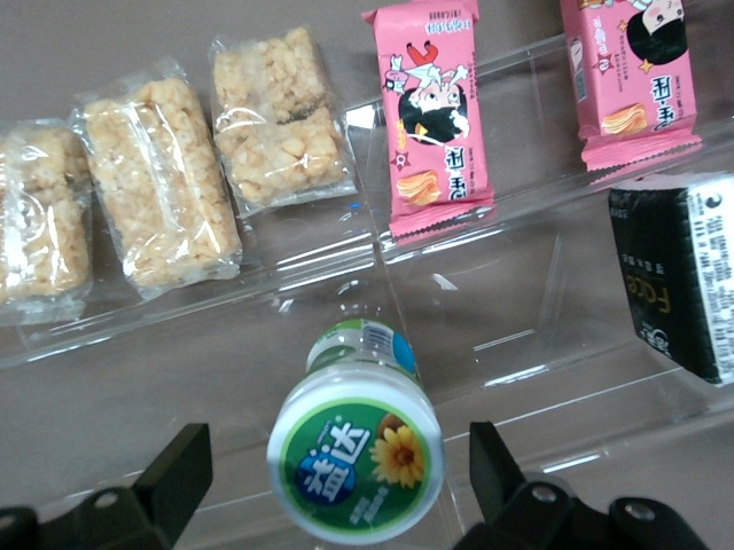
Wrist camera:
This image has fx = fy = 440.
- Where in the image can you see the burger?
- No burger in view, so I can't say.
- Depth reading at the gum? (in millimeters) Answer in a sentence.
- The gum sits 131 millimeters from the camera.
